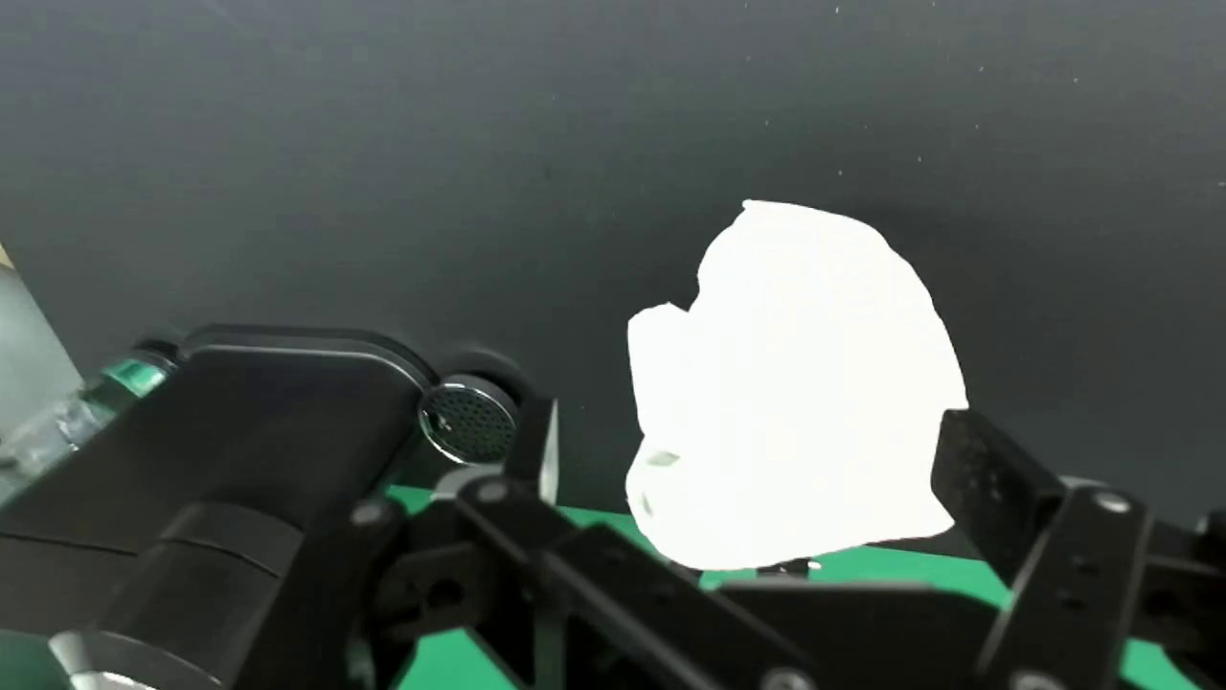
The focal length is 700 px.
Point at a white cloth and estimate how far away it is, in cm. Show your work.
Position in the image: (798, 377)
Edges: (795, 557), (797, 206)
Span in pixels = sqrt((797 - 795)^2 + (557 - 206)^2) = 351 px
Real span ≈ 18.1 cm
Depth = focal length * real span / span in pixels = 700 * 18.1 / 351 = 36.1 cm
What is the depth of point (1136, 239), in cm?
42.8
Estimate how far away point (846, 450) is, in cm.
32.9
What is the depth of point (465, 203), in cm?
51.7
